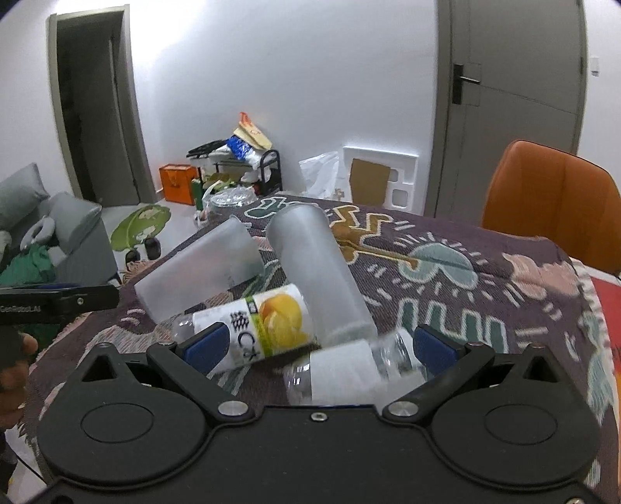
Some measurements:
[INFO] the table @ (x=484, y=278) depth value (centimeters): 33.5
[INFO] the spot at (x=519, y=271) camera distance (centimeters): 33.6
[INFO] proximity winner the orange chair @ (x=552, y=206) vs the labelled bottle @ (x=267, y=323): labelled bottle
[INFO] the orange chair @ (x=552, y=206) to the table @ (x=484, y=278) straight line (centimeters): 43.6
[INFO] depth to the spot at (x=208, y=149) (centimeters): 175.7
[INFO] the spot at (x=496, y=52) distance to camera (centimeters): 96.4
